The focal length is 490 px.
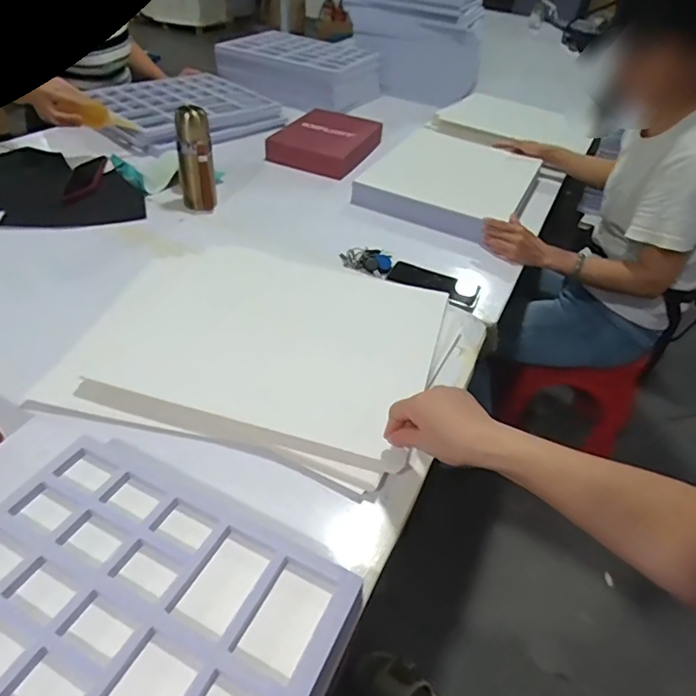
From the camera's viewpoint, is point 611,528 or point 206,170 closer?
point 611,528

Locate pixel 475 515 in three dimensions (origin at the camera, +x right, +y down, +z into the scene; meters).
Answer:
(0.327, 0.429, 1.261)

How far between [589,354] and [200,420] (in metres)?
0.943

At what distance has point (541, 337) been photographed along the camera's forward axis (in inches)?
45.63

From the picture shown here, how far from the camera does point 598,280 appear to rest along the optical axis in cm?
97.3

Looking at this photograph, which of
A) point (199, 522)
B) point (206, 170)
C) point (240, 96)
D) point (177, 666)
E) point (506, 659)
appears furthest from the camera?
point (240, 96)

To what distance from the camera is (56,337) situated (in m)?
0.814

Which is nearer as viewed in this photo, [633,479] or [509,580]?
[633,479]

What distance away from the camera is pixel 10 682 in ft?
1.251

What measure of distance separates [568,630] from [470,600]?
0.228 metres

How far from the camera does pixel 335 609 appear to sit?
43.7cm

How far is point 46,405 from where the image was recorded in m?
0.633

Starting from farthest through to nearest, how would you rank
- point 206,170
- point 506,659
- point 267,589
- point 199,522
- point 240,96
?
point 240,96, point 506,659, point 206,170, point 199,522, point 267,589

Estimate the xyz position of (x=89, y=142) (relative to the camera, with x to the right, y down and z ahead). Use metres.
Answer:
(-0.656, -0.523, 1.253)

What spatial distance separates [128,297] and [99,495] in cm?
46.4

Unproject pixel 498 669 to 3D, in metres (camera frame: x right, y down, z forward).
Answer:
(0.337, 0.717, 1.100)

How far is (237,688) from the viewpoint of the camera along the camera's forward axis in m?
0.386

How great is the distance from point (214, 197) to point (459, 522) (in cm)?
97.6

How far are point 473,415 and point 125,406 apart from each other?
0.436 meters

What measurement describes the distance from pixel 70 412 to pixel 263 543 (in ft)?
1.083

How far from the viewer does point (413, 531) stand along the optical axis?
48.36 inches

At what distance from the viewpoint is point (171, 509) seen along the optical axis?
49.9cm

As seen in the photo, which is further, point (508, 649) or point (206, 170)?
point (508, 649)
